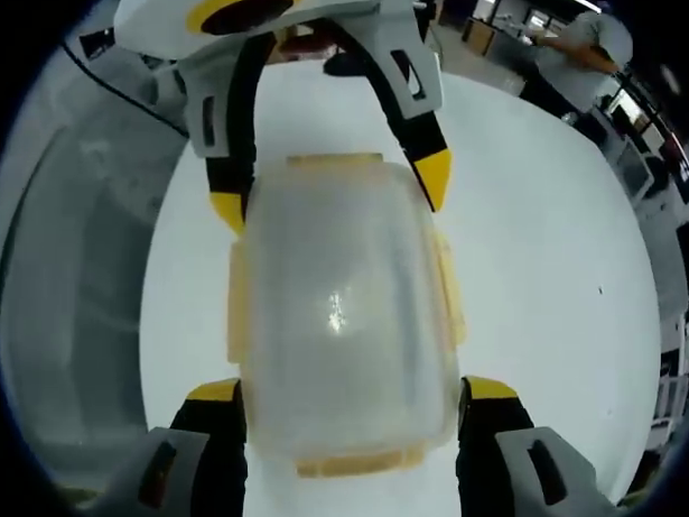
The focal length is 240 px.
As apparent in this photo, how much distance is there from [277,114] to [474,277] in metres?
0.304

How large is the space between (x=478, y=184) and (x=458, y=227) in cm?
7.6

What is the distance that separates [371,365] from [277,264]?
73 mm

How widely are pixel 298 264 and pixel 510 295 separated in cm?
19.8

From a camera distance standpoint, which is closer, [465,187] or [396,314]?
[396,314]

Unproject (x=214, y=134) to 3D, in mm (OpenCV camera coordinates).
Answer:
(-66, -64, 96)

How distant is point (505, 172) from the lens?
251mm

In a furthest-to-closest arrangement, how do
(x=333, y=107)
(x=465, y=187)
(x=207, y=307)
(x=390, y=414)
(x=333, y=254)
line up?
(x=333, y=107) > (x=465, y=187) > (x=207, y=307) > (x=333, y=254) > (x=390, y=414)

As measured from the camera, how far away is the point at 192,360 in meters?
0.156

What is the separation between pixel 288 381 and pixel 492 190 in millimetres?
282

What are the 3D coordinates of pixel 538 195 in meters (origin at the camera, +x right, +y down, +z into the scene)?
(0.271, -0.092, 0.243)

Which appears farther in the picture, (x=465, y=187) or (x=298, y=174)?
(x=465, y=187)

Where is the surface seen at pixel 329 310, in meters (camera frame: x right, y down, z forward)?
(-0.008, 0.027, 0.121)

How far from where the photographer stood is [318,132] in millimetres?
251

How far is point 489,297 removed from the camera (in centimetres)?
18.6

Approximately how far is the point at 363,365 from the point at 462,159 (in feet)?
0.862

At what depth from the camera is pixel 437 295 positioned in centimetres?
12.2

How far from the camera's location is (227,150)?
0.103 metres

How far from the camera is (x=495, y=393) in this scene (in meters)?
0.072

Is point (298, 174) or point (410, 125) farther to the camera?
point (298, 174)

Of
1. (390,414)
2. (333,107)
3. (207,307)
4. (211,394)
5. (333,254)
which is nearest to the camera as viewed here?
(211,394)

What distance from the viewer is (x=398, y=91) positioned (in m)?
0.081

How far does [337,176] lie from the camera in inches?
5.70
